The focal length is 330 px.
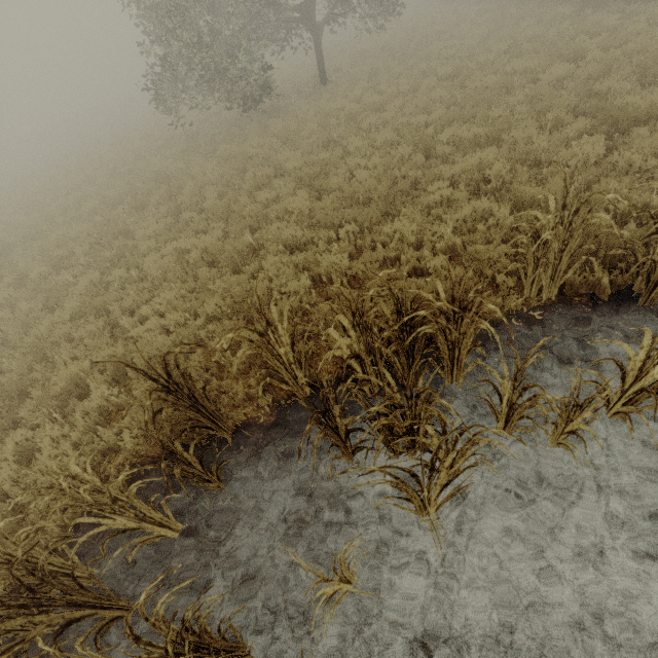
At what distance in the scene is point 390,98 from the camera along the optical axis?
11922 mm

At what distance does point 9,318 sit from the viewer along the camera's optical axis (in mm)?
8703

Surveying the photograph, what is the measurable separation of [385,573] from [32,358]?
7642mm

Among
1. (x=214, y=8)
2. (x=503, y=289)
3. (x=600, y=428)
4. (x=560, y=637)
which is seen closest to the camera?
(x=560, y=637)

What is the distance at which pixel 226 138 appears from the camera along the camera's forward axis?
50.0ft

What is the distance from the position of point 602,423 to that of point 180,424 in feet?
15.9

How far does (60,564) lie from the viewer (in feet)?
11.6

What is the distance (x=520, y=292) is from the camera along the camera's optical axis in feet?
16.1

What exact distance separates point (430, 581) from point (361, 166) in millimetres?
8759

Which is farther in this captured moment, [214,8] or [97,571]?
[214,8]

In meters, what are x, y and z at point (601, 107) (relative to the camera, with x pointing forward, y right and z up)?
(7.06, 5.86, 4.76)

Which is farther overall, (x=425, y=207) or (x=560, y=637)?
(x=425, y=207)

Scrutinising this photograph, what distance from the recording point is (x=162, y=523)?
369 cm

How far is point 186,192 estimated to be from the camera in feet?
37.7

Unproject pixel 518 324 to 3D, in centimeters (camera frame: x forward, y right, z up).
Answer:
(448, 258, 6)

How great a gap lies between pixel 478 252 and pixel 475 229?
130cm

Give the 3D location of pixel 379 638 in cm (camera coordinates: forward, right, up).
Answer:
(291, 45, -275)

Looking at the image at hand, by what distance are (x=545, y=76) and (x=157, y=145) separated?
19443mm

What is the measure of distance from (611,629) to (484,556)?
949mm

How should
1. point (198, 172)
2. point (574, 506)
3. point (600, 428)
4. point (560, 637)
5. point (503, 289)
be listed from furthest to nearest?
point (198, 172), point (503, 289), point (600, 428), point (574, 506), point (560, 637)

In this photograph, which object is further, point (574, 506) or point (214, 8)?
point (214, 8)

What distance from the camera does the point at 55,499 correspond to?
3.68 m
